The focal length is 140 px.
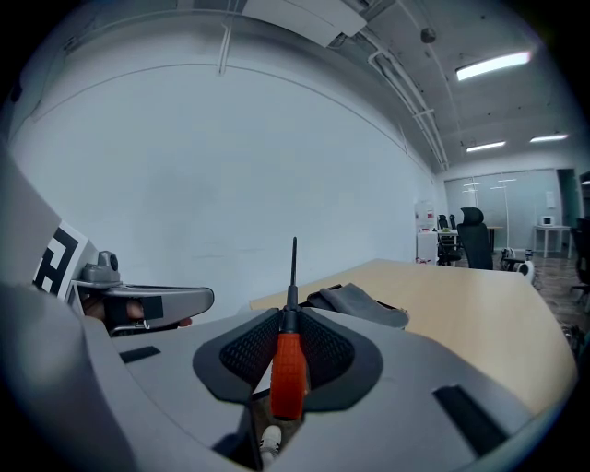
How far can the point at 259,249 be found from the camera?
0.576 meters

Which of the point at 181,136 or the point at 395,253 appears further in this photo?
the point at 395,253

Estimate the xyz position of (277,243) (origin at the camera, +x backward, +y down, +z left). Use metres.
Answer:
(-0.614, 0.030, 0.081)

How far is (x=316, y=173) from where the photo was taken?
73.2 centimetres

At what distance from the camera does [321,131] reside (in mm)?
763

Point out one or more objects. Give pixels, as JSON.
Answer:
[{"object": "screwdriver", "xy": [287, 369]}]

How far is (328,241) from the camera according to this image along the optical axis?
76.1 cm

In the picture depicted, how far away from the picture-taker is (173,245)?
41.8 centimetres

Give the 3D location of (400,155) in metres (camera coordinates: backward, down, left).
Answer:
(-1.436, -1.090, -1.399)

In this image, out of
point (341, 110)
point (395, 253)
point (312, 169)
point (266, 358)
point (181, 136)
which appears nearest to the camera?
point (266, 358)

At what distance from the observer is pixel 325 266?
0.748 metres

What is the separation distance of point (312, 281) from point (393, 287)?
0.383m

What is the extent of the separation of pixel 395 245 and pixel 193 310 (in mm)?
1548

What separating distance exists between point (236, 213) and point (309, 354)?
0.545m

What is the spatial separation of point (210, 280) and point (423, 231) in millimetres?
2296

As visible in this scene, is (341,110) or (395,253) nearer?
(341,110)

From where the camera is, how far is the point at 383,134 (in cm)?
123.9

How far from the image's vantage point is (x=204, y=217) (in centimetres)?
47.3
